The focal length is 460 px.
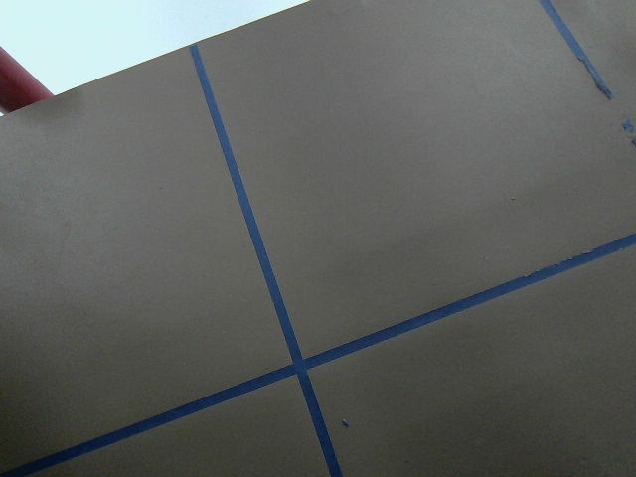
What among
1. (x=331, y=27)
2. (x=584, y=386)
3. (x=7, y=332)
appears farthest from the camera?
(x=331, y=27)

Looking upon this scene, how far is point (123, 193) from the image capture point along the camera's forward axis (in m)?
0.510

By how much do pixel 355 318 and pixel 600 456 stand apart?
0.790ft

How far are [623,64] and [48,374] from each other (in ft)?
2.250

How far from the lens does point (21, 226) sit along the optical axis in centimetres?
51.0

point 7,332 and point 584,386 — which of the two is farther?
point 7,332

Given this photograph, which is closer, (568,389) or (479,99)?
(568,389)

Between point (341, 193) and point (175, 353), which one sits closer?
point (175, 353)

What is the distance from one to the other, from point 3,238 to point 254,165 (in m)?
0.289

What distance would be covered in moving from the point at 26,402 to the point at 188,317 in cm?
17.8

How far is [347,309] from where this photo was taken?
452 mm

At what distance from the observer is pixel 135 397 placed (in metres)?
0.446

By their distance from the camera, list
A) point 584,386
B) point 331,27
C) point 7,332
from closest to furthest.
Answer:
1. point 584,386
2. point 7,332
3. point 331,27

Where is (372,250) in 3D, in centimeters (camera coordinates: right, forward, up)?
(5.4, 46.6, -1.0)

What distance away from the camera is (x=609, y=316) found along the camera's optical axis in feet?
1.401

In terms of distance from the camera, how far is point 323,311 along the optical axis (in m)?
0.453

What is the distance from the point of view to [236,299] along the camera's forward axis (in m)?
0.464

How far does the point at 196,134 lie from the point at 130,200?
0.103 m

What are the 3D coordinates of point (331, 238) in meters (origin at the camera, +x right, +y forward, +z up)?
(0.013, 0.473, 0.002)

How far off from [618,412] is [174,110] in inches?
21.32

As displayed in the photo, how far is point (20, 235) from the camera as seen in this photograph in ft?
1.662

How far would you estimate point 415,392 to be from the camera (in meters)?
0.424

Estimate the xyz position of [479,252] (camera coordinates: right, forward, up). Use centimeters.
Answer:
(15.8, 45.5, -1.2)
